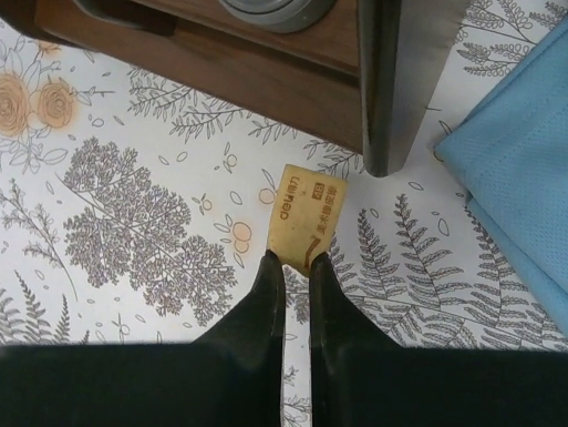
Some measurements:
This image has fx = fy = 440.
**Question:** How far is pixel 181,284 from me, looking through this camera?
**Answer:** 250 millimetres or so.

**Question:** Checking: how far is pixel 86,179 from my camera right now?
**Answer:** Close to 265 millimetres.

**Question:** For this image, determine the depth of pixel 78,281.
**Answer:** Around 279 millimetres.

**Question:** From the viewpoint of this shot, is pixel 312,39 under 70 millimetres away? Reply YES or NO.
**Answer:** NO

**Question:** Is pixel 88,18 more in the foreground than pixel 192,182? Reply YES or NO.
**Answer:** YES

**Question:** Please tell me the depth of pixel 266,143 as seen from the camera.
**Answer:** Pixel 266,143 sits about 219 millimetres away.

